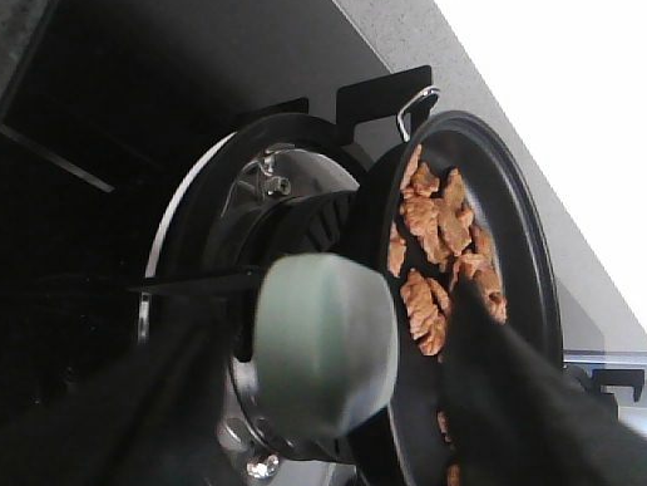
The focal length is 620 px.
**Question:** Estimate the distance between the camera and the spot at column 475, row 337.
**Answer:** Approx. 0.103 meters

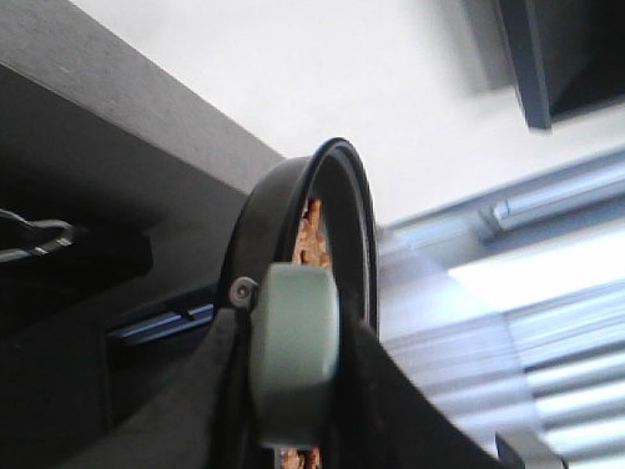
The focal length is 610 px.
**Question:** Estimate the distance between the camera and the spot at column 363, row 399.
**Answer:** Approx. 0.085 meters

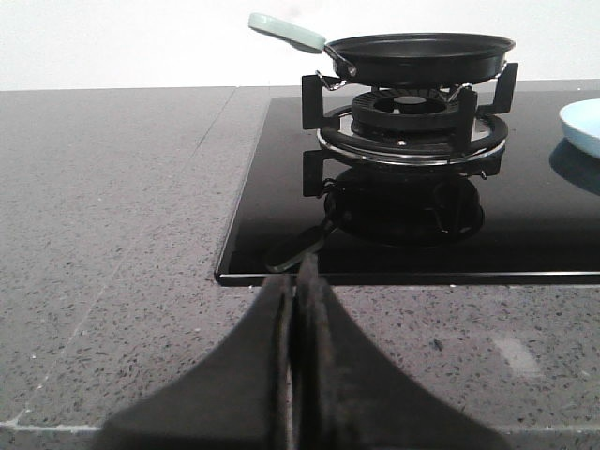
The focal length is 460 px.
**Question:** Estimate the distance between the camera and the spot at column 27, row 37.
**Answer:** Approx. 0.667 meters

